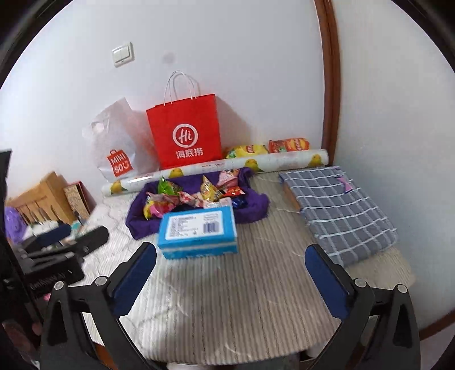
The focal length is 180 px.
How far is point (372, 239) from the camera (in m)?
0.281
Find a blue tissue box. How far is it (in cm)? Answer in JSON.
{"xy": [198, 233], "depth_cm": 31.8}
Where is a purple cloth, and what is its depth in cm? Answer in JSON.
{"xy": [141, 228], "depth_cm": 38.6}
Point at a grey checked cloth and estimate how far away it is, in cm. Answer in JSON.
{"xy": [348, 225], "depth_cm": 33.0}
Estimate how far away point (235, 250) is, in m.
0.333
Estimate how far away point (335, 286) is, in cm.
6.7
